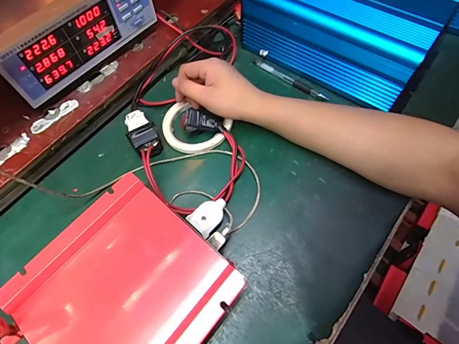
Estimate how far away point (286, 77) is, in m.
0.481
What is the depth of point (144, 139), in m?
0.401
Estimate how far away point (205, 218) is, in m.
0.360
